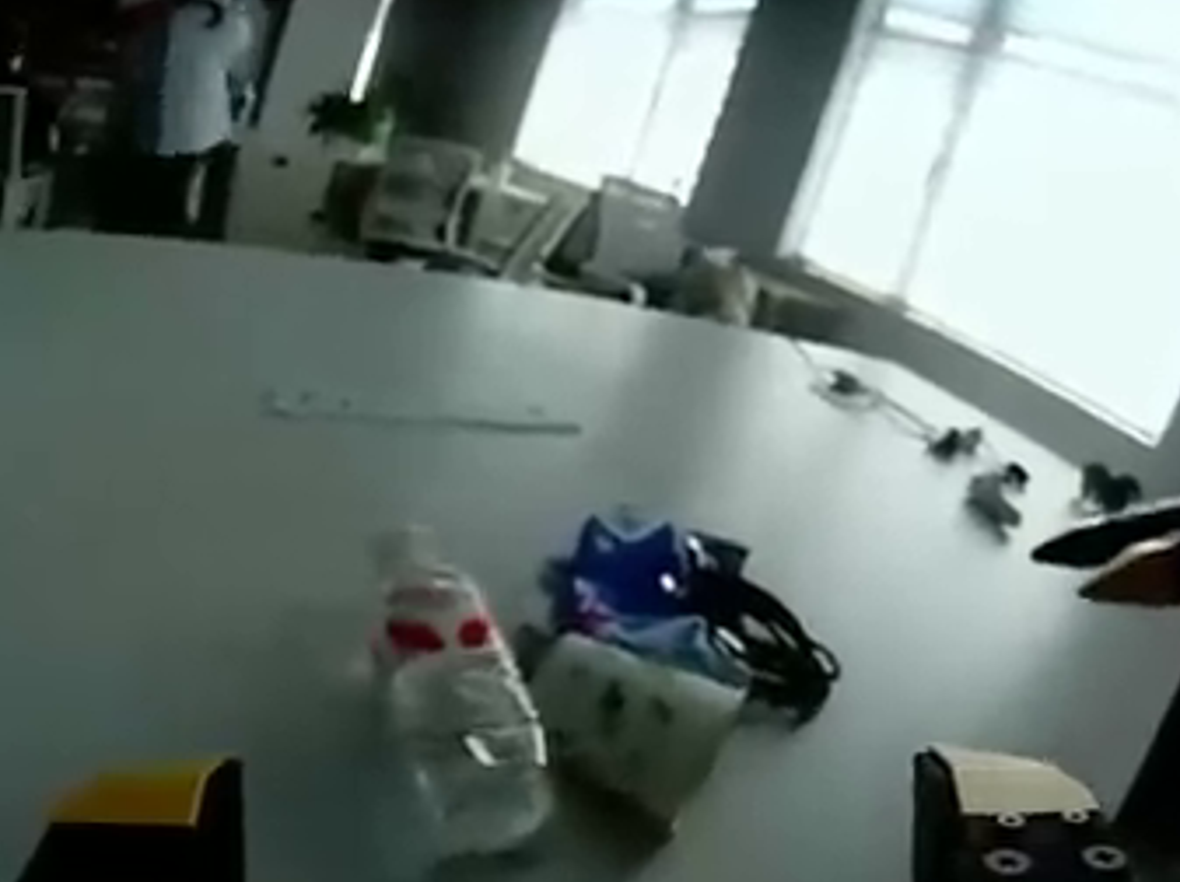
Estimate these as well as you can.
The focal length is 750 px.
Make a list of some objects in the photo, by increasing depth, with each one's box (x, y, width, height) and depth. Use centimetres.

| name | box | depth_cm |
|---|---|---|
| clear plastic bottle | [375, 528, 175, 330] | 26.7 |
| white paper cup | [529, 634, 213, 192] | 28.2 |
| black cable | [690, 564, 150, 160] | 41.9 |
| white chair | [588, 178, 98, 106] | 252.9 |
| green potted plant | [308, 91, 84, 56] | 325.7 |
| white chair | [357, 136, 130, 120] | 326.2 |
| white chair | [462, 168, 95, 88] | 333.8 |

